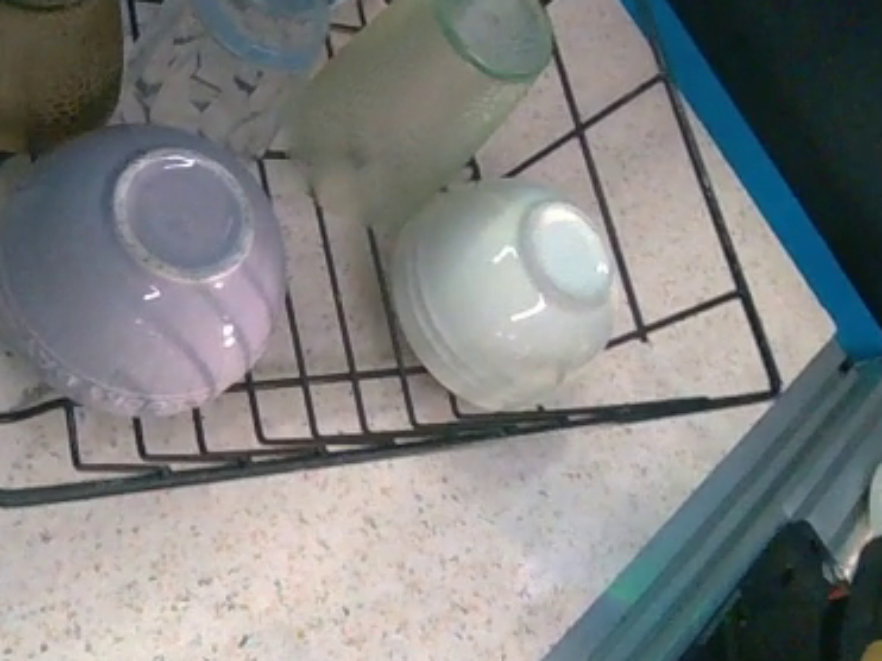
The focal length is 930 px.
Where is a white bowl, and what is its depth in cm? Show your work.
Location: (505, 281)
Opposite edges: (429, 205), (573, 369)
Apparent size = sqrt((573 - 429)^2 + (369 - 205)^2) = 218 px
Physical size: about 9.9 cm
Distance from the camera = focal length * physical size / apparent size = 930 * 9.9 / 218 = 42.2 cm
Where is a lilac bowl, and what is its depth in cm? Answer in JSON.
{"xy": [139, 267], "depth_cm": 30.9}
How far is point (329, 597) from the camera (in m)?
0.40
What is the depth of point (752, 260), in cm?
62.9
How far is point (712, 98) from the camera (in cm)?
69.1
